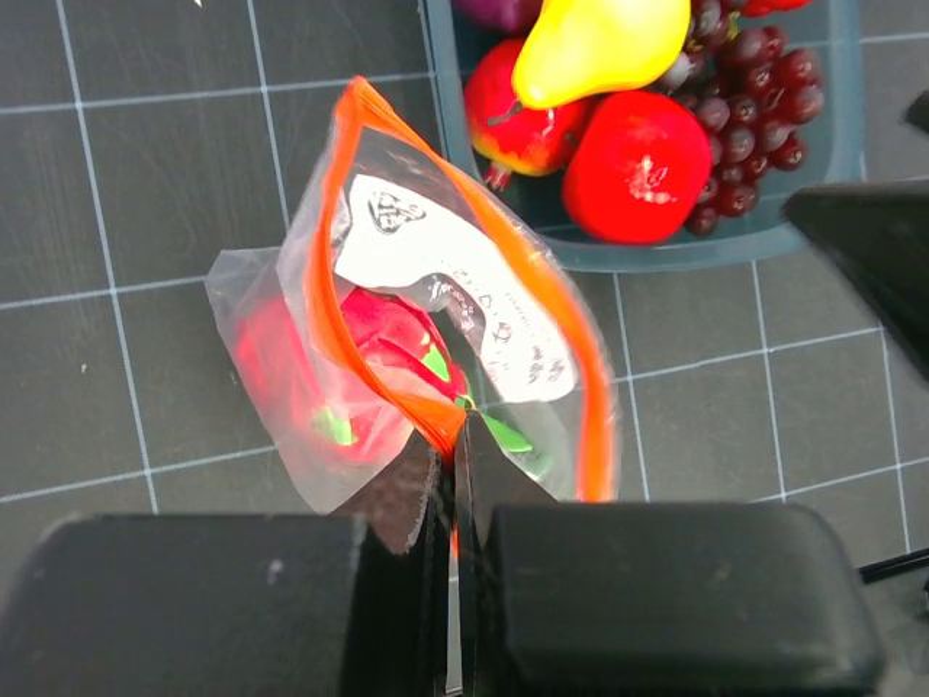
Question: narrower than 10 cm, the red tomato @ <636, 174>? (yes/no)
Answer: yes

